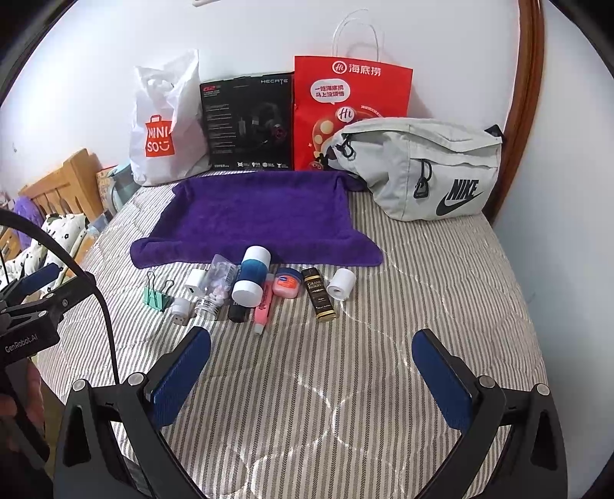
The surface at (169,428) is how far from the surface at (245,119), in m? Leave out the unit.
0.557
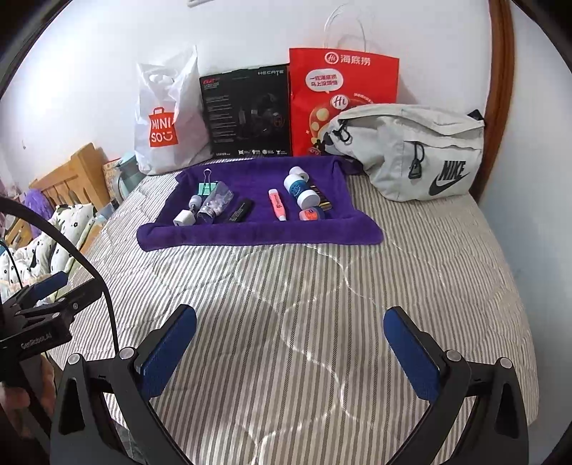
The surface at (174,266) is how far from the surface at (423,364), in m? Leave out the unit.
0.340
